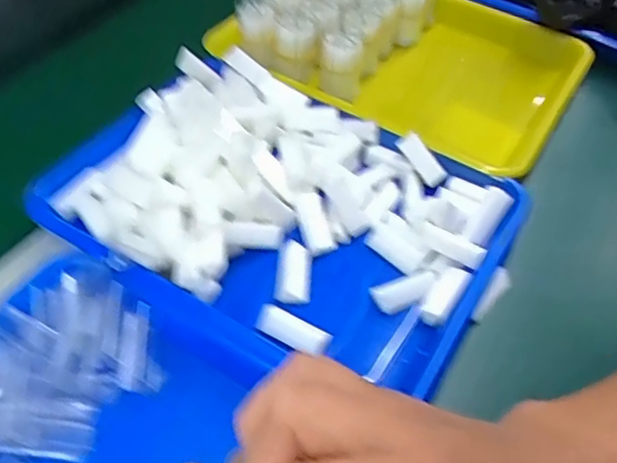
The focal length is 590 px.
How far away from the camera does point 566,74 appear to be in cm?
62.8

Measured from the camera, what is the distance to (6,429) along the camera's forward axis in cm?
34.6

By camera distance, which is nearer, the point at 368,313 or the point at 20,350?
the point at 20,350

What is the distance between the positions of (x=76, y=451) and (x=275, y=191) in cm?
22.8

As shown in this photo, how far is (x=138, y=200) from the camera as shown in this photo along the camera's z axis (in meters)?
0.452

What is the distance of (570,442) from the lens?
27.4cm

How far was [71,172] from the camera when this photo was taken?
48.1 centimetres

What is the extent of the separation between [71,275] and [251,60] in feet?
0.841

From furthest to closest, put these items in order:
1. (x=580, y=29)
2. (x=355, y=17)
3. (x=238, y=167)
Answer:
(x=580, y=29), (x=355, y=17), (x=238, y=167)

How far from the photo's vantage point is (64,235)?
1.426 ft

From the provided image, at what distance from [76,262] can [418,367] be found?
24.7 centimetres

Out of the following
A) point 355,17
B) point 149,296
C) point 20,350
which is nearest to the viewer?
point 20,350

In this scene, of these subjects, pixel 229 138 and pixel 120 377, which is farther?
pixel 229 138

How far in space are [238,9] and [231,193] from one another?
0.223m

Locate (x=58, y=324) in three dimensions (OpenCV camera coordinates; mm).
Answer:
(-161, 60, 380)

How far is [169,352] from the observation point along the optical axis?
0.385 m

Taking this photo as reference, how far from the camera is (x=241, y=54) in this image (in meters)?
0.548

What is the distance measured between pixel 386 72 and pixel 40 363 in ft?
1.532

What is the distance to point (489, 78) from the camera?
0.654 metres

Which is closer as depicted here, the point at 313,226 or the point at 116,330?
the point at 116,330

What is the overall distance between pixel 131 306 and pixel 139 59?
119.8 centimetres

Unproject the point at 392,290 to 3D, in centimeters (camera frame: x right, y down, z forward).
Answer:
(6.1, 4.3, 42.9)

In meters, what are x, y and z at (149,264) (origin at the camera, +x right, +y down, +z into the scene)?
(-0.111, 0.023, 0.413)
